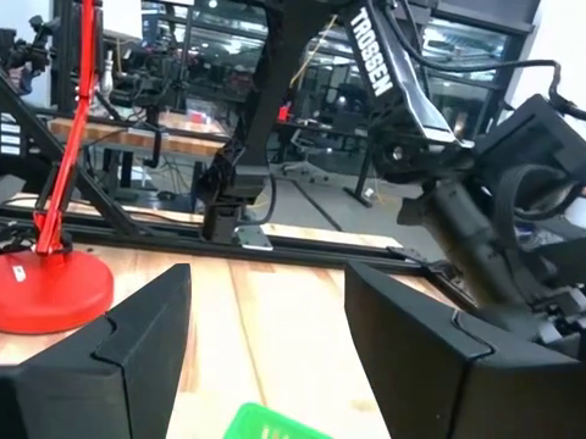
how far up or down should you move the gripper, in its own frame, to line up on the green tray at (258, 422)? down by 17.0 centimeters
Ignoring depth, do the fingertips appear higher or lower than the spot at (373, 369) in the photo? higher
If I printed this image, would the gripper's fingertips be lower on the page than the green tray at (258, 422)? no
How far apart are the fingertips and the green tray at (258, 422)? 20.1 centimeters
